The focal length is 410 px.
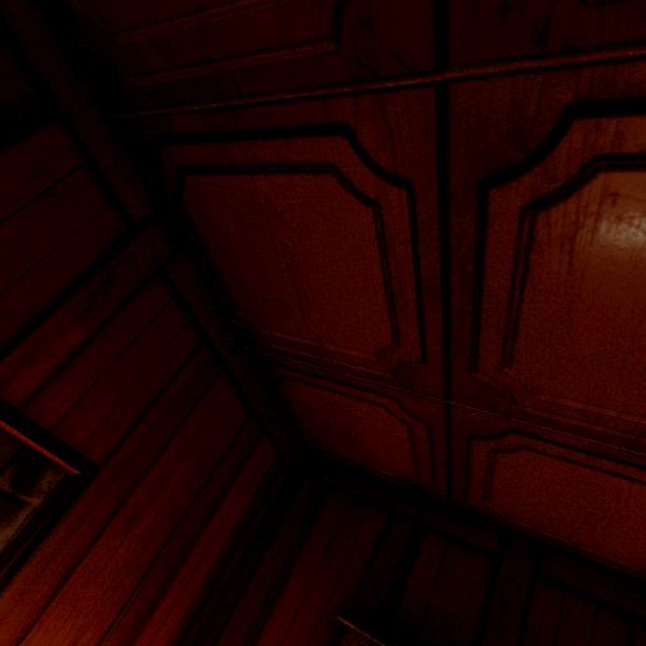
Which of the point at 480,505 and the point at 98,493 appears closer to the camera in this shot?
the point at 98,493

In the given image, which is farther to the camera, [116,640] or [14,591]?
[116,640]

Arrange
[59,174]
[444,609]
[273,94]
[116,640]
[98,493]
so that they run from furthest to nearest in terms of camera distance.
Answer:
[444,609], [116,640], [98,493], [59,174], [273,94]

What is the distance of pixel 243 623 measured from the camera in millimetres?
1617

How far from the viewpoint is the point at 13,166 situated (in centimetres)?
82

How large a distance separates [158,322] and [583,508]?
1.41m

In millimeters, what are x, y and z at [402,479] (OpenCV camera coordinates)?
(345, 697, 1790)

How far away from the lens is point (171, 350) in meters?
1.25

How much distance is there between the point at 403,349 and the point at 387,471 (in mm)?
903

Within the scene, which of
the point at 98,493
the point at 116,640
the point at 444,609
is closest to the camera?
the point at 98,493

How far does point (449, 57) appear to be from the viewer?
610mm

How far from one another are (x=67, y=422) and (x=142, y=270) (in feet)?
1.45

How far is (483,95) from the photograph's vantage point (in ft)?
2.05

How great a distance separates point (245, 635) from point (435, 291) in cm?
162

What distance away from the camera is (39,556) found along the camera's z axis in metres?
0.97

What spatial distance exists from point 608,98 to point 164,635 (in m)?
1.95

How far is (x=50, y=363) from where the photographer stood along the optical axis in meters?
0.93

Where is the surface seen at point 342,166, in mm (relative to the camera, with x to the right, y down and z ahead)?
(35, -289, 806)

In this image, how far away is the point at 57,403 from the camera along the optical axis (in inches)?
37.7

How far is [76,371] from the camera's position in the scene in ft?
3.25

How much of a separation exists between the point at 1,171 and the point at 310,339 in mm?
851

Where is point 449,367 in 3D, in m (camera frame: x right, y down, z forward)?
(0.33, 0.12, 1.09)

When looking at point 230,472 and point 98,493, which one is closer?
point 98,493
